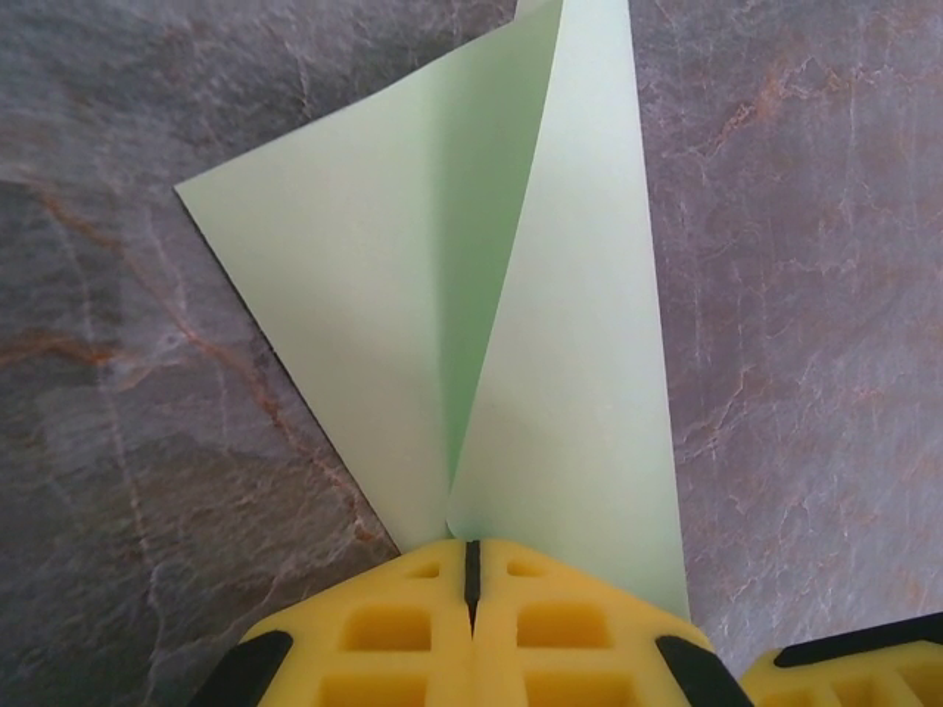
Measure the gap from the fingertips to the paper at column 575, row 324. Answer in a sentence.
Measured from the fingertips, the paper at column 575, row 324 is 4.7 centimeters away.

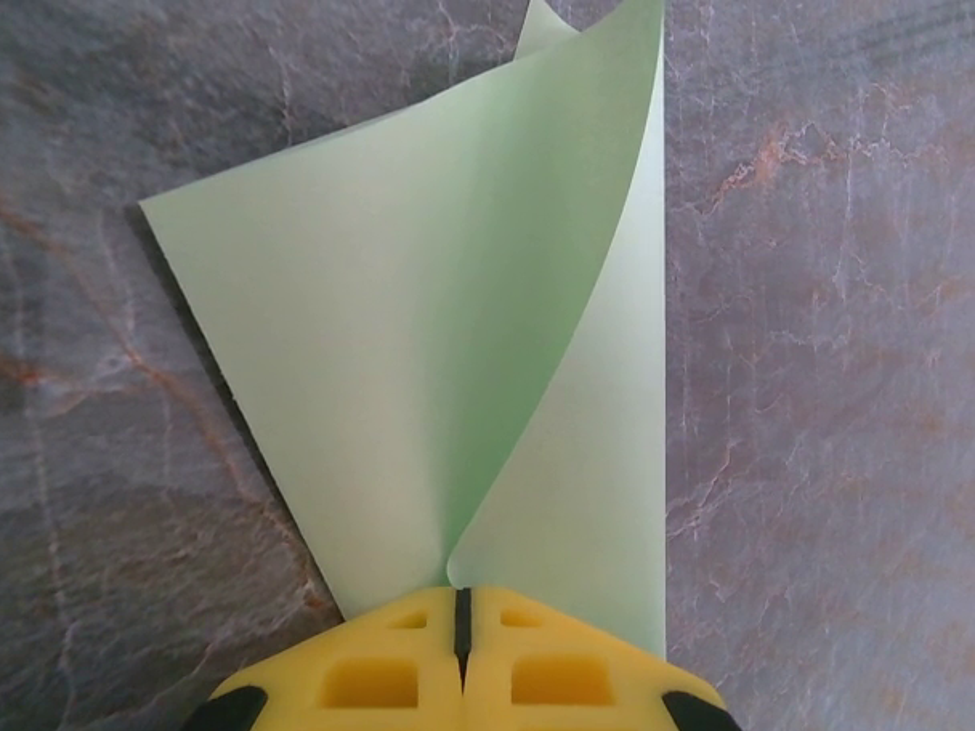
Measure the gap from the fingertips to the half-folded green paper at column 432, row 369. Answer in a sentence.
Measured from the fingertips, the half-folded green paper at column 432, row 369 is 3.8 centimeters away.

